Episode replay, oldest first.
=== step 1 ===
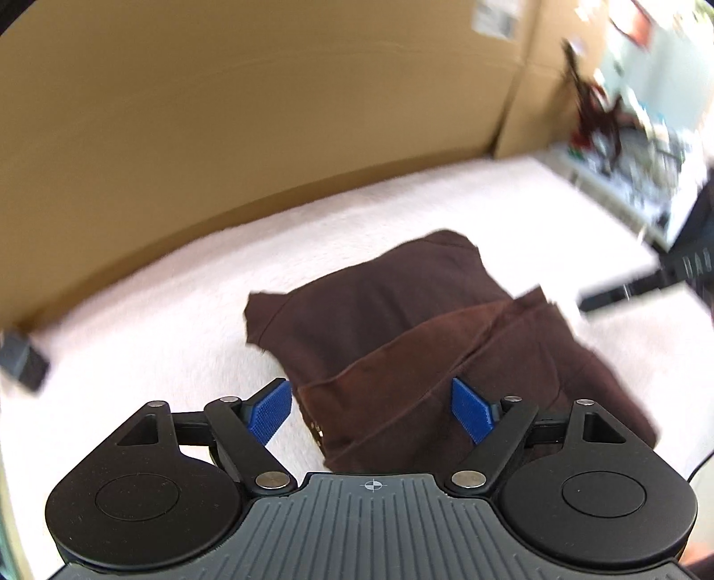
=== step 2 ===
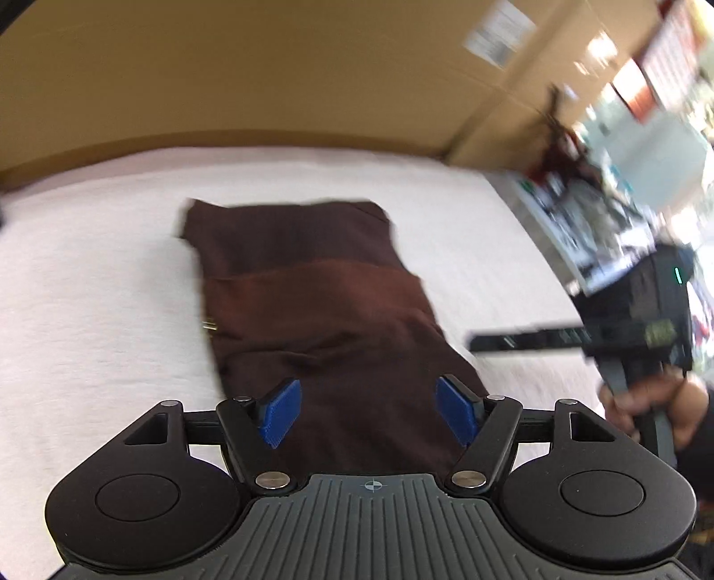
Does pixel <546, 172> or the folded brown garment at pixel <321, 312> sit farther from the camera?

Pixel <546, 172>

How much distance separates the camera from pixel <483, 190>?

0.525m

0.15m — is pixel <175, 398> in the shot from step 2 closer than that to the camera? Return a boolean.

False

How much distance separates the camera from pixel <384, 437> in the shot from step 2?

0.219m

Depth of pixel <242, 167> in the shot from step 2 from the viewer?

0.327m

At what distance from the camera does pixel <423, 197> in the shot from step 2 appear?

0.435m

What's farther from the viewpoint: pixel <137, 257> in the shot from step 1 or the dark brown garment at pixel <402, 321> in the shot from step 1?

Pixel <137, 257> in the shot from step 1

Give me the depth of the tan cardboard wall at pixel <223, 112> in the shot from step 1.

0.218m

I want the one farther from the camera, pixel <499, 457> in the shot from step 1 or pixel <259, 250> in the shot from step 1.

Pixel <259, 250> in the shot from step 1

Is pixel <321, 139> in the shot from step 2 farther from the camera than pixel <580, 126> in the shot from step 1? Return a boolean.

False

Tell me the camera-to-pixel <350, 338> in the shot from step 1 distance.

0.206m

